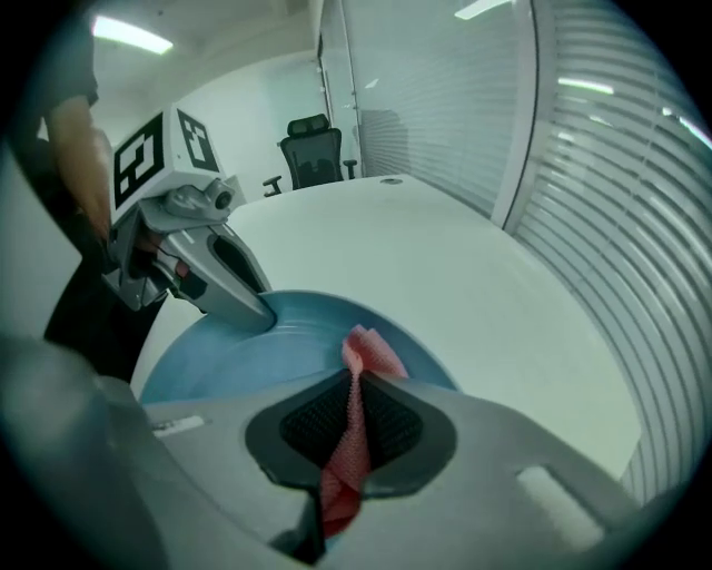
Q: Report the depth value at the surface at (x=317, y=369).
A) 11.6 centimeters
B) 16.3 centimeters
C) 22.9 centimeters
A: A)
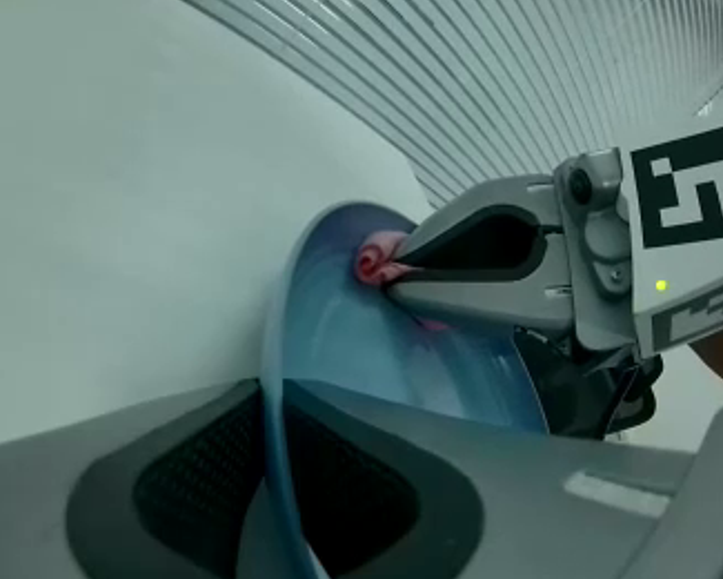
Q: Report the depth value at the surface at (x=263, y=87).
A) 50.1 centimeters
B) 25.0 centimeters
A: B)
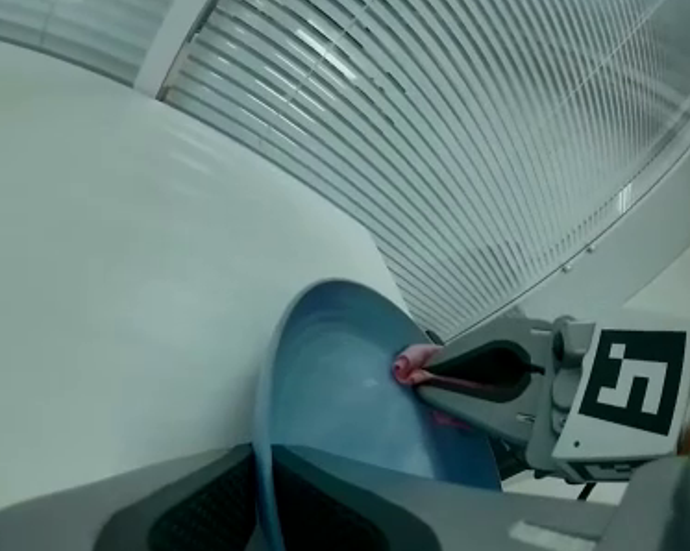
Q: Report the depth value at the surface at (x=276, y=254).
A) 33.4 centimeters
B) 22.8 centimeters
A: B)
